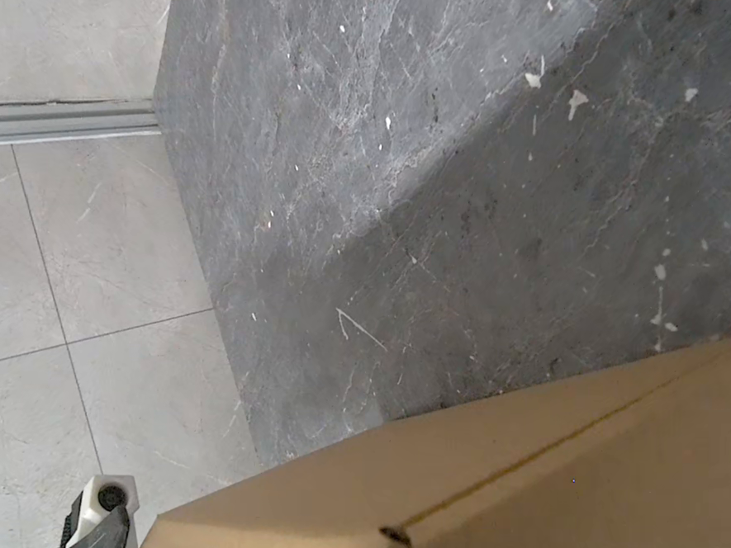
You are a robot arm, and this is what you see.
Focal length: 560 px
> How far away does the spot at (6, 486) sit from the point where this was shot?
~656 millimeters
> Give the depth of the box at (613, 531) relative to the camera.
~116 millimeters
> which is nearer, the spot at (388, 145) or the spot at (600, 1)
The spot at (600, 1)
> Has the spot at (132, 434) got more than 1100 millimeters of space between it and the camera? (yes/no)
No
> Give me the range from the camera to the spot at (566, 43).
~230 millimeters
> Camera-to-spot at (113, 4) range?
~663 millimeters
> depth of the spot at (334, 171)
~406 millimeters
